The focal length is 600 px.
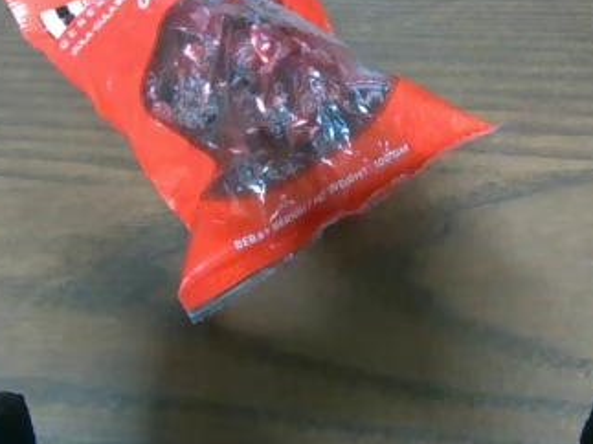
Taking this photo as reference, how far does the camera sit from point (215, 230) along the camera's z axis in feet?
0.57

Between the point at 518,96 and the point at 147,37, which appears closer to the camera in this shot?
the point at 147,37

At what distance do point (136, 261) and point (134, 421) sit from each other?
0.173 feet

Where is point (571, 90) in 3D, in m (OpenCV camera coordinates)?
(0.106, -0.051, 0.228)

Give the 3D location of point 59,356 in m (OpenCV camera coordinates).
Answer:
(-0.078, 0.044, 0.196)

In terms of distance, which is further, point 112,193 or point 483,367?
point 112,193

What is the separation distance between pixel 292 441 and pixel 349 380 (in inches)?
1.02

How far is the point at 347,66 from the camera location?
7.30 inches

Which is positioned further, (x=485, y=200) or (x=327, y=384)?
(x=485, y=200)

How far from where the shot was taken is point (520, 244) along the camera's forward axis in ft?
0.68

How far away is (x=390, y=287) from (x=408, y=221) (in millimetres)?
25

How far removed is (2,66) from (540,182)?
0.21 m

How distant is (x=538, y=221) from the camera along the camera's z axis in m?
0.21

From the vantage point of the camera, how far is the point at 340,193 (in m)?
0.18

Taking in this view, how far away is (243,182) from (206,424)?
0.08m

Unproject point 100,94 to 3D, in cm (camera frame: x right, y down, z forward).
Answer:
(-6.8, -4.4, 20.8)

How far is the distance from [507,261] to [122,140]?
0.15 metres

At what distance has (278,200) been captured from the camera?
175mm

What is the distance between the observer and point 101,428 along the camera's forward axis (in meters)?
0.19

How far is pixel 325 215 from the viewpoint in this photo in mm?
178

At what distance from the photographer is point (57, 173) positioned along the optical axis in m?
0.22
